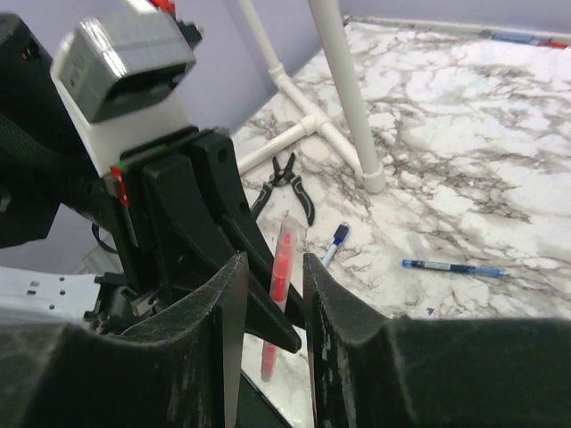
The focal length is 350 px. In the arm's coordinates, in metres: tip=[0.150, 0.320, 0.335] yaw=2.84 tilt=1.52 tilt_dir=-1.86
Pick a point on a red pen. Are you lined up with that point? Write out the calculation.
Red pen: pixel (282, 269)
Spot straight below the gripper: (384, 395)
Error right in the picture ~ -0.006 m
Error up in the picture ~ 0.010 m
Picture right, in the arm's axes = (cos(yaw), sin(yaw)) = (cos(2.84), sin(2.84)) = (-0.955, 0.297)
Picture up, in the arm's axes = (-sin(yaw), cos(yaw)) = (-0.297, -0.955)
Move = error right * picture right + error up * picture up = -0.006 * (-0.955, 0.297) + 0.010 * (-0.297, -0.955) = (0.003, -0.011) m
Target = tip + move = (0.150, 0.320) + (0.003, -0.011) = (0.153, 0.309) m
Distance to move = sqrt(0.003**2 + (-0.011)**2) = 0.011 m
Lined up (within 0.02 m)? 0.011 < 0.02, so yes
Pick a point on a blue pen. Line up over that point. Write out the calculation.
Blue pen: pixel (407, 263)
Spot straight below the gripper: (384, 395)
Error right in the picture ~ 0.057 m
Error up in the picture ~ 0.152 m
Picture right, in the arm's axes = (cos(yaw), sin(yaw)) = (cos(2.84), sin(2.84)) = (-0.955, 0.297)
Picture up, in the arm's axes = (-sin(yaw), cos(yaw)) = (-0.297, -0.955)
Move = error right * picture right + error up * picture up = 0.057 * (-0.955, 0.297) + 0.152 * (-0.297, -0.955) = (-0.100, -0.128) m
Target = tip + move = (0.150, 0.320) + (-0.100, -0.128) = (0.050, 0.192) m
Distance to move = sqrt((-0.100)**2 + (-0.128)**2) = 0.162 m
Lined up to begin with (within 0.02 m)? 0.162 >= 0.02, so no
